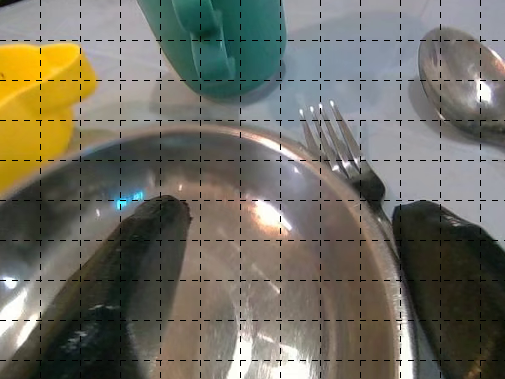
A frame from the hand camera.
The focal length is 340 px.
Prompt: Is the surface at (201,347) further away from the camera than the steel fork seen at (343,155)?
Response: No.

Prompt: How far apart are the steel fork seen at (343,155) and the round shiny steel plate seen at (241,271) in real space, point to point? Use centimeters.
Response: 6.8 centimetres

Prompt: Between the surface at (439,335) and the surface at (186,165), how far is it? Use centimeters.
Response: About 11.2 centimetres apart.

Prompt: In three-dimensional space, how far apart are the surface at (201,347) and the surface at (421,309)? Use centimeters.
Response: Looks like 7.3 centimetres.

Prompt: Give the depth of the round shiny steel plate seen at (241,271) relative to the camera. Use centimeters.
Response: Approximately 13.3 centimetres.

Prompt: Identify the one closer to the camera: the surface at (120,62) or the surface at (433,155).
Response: the surface at (433,155)

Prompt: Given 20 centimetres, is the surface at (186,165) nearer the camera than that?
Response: Yes.

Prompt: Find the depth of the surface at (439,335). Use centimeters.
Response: Roughly 7.6 centimetres from the viewpoint.

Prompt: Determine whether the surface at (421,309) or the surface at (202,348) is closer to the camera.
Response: The surface at (421,309) is closest.

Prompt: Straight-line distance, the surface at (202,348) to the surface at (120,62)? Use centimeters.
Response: Around 25.2 centimetres.

